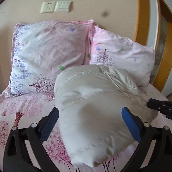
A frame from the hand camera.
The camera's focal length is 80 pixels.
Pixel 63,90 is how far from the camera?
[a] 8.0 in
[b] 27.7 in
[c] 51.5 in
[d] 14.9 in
[a]

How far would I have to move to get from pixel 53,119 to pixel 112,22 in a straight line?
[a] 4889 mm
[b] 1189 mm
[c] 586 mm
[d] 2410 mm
[c]

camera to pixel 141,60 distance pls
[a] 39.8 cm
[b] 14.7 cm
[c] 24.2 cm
[a]

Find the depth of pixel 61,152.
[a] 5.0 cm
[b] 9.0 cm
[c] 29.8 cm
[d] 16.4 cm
[d]

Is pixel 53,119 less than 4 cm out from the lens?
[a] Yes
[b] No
[b]

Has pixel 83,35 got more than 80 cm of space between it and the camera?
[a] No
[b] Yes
[a]

